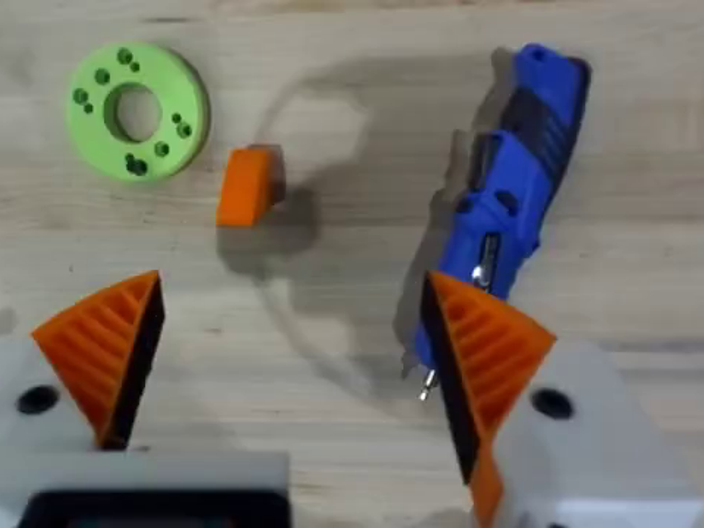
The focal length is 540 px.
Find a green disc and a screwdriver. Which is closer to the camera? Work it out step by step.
Green disc: pixel (138, 113), depth ≈ 35.4 cm
Screwdriver: pixel (509, 175), depth ≈ 31.0 cm
Depths: 31.0 < 35.4
Closer: screwdriver
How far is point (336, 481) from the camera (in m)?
0.401
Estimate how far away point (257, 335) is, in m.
0.381
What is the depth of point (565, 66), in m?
0.297
